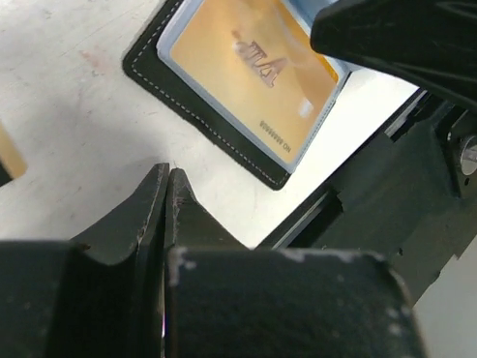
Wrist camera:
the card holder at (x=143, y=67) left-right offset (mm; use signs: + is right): -10
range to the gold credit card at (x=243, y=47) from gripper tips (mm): 62
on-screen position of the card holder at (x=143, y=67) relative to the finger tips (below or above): above
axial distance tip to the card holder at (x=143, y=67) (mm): 30
